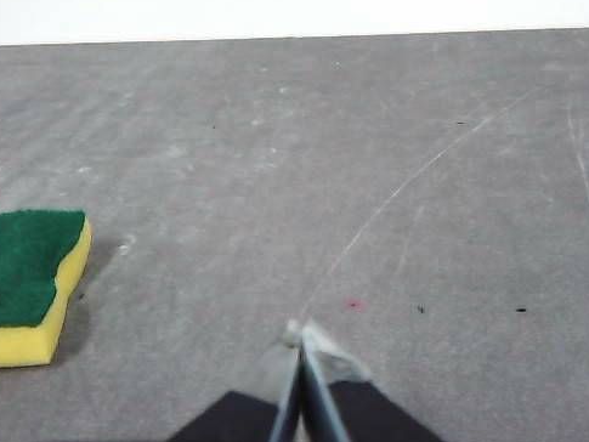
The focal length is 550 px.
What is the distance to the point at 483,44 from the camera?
68.0 centimetres

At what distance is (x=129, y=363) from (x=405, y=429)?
22.4 cm

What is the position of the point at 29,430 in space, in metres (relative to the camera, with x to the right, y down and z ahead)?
(-0.120, 0.095, 0.249)

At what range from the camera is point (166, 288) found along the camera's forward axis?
327 mm

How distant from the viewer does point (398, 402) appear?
0.822 feet

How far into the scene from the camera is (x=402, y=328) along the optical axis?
0.948 ft

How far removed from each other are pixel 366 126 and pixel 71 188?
255 millimetres

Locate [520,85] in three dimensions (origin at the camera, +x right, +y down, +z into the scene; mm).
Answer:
(229, -138, 559)

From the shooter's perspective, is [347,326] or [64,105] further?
[64,105]

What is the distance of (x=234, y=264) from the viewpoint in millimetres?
342

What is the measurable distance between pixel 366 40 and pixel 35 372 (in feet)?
1.926

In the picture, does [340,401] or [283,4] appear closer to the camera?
[340,401]

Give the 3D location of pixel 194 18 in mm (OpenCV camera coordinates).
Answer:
(-134, -273, 751)

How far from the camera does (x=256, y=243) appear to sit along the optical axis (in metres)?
0.359

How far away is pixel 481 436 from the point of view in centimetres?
23.3

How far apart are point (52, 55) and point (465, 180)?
584 millimetres

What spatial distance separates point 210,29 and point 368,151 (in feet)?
1.315

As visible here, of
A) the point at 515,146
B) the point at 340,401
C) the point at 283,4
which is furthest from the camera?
the point at 283,4

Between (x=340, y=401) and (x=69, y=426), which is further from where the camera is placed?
(x=69, y=426)

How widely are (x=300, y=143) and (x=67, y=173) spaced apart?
0.195 meters

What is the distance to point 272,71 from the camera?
2.103 ft

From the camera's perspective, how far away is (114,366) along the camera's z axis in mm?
278

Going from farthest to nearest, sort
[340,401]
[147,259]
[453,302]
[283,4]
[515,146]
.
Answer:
1. [283,4]
2. [515,146]
3. [147,259]
4. [453,302]
5. [340,401]
